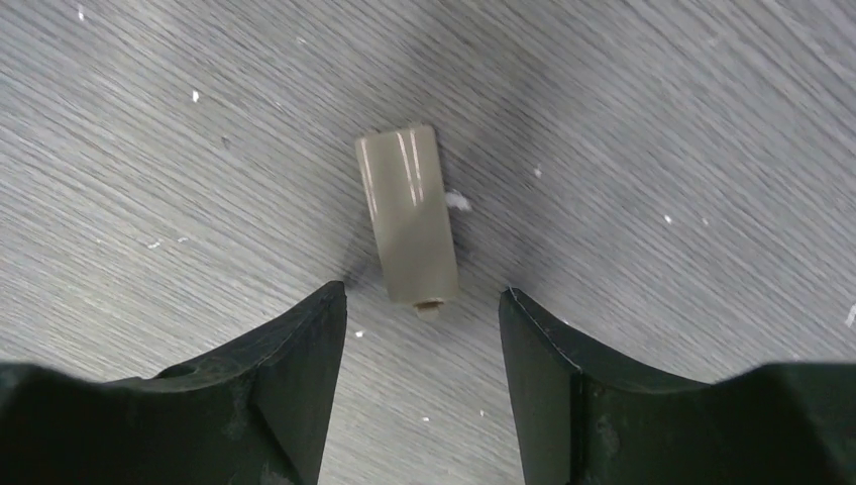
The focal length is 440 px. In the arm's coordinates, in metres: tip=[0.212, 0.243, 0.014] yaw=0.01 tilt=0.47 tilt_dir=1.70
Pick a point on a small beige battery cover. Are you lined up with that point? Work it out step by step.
Small beige battery cover: at (397, 154)
Going straight down, the gripper lands at: (421, 293)
Gap right in the image ≈ -0.007 m
Gap up in the image ≈ 0.048 m
Image right, in the arm's axes = (cos(yaw), sin(yaw)) = (cos(0.01), sin(0.01)) = (1.000, 0.010)
Image up, in the arm's axes = (-sin(yaw), cos(yaw)) = (-0.010, 1.000)
Move = gap right * image right + gap up * image up = -0.007 * (1.000, 0.010) + 0.048 * (-0.010, 1.000) = (-0.007, 0.048) m
Target = tip + move = (0.212, 0.243) + (-0.007, 0.048) = (0.205, 0.291) m
Distance to move = sqrt((-0.007)^2 + 0.048^2) = 0.049 m
Lined up (within 0.02 m)? 0.049 >= 0.02, so no
